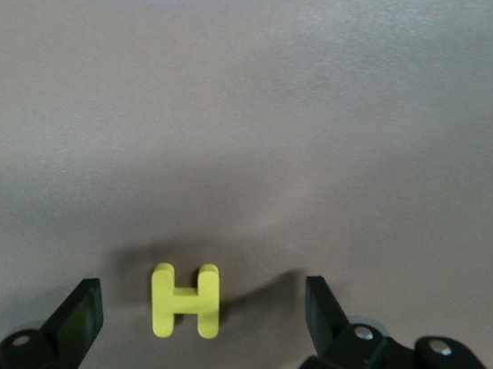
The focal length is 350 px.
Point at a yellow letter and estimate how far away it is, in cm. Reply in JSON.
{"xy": [169, 301], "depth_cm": 15.0}
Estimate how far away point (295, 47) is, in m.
0.146
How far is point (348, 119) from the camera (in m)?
0.149
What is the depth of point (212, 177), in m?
0.153
